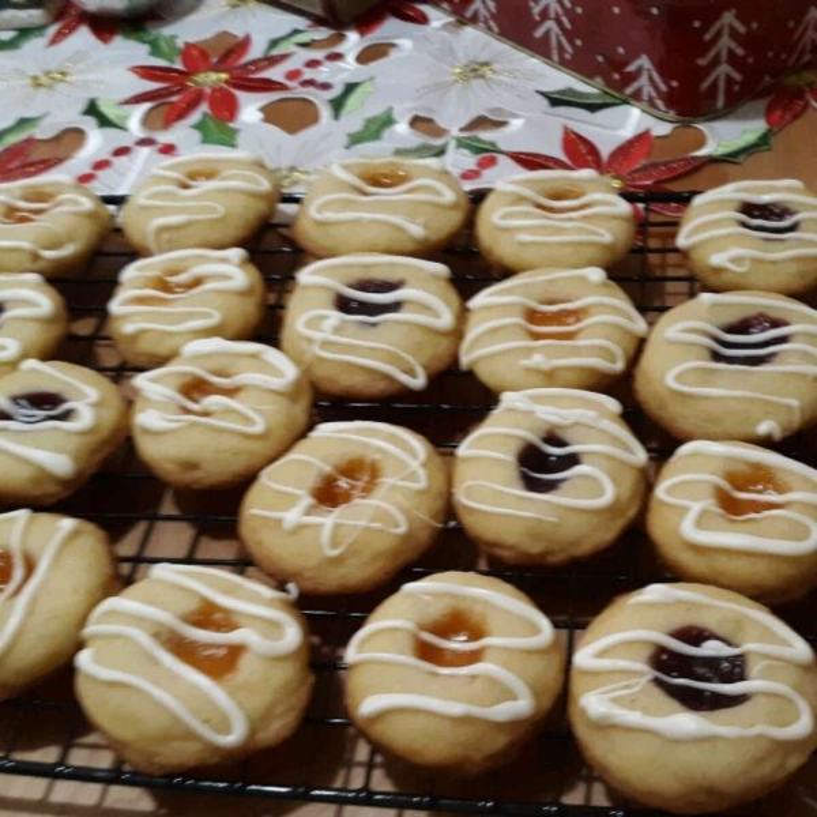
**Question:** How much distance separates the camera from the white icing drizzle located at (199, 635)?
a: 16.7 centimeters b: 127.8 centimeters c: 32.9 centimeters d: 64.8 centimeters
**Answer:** c: 32.9 centimeters

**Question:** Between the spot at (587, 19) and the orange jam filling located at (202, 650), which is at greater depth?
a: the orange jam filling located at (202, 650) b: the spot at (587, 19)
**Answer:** b: the spot at (587, 19)

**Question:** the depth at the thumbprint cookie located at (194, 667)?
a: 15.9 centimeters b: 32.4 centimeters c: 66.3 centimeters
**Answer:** b: 32.4 centimeters

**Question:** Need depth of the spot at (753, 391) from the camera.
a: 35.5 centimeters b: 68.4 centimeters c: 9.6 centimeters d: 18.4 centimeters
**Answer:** a: 35.5 centimeters

